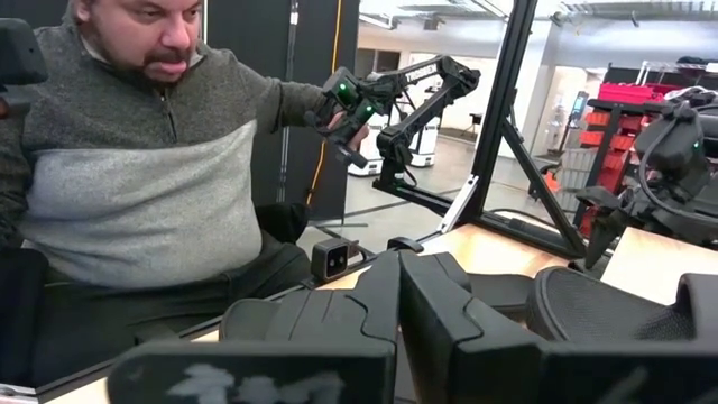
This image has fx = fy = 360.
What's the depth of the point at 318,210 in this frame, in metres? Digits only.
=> 2.613
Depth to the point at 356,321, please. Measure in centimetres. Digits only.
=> 6.3
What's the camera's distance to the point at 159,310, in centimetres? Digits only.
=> 67.1
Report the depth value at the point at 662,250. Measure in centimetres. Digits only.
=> 35.3
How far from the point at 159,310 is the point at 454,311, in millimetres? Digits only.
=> 741
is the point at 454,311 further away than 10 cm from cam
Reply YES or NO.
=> NO.
